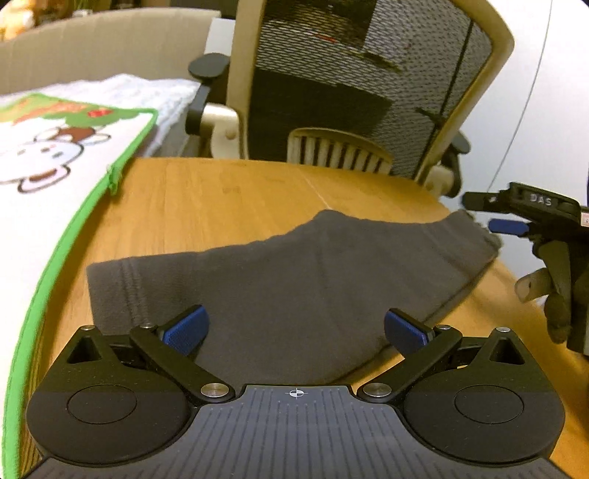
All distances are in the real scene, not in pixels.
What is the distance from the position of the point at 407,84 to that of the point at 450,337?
0.44m

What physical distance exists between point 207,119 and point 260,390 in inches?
18.68

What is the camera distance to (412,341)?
0.344 ft

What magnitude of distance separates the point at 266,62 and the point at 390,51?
0.651 feet

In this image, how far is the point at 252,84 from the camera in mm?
403

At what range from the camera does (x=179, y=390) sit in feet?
0.19

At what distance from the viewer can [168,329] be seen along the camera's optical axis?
98 millimetres

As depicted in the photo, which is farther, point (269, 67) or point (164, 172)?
point (269, 67)

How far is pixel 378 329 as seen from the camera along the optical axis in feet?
0.61

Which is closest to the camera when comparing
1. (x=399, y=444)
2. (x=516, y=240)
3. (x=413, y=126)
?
(x=399, y=444)

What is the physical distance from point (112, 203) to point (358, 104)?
39.4 cm

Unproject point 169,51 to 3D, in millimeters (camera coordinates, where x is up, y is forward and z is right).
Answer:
(784, 843, -519)

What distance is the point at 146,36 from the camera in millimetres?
772

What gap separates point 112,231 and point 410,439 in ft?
0.84

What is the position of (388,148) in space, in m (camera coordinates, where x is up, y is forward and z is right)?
(0.172, 0.463, 0.168)

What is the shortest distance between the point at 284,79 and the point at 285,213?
24.9 cm

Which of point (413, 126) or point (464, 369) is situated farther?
point (413, 126)

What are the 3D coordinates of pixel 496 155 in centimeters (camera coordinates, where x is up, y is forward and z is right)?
(29.9, 72.5, 68.6)

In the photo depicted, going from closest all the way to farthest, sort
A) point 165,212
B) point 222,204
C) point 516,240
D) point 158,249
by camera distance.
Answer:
point 158,249 < point 165,212 < point 222,204 < point 516,240

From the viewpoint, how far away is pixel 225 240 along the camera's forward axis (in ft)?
0.80

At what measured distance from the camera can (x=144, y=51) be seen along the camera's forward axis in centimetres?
81.1

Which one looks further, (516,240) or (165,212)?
(516,240)

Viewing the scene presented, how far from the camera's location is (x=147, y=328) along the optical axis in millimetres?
91
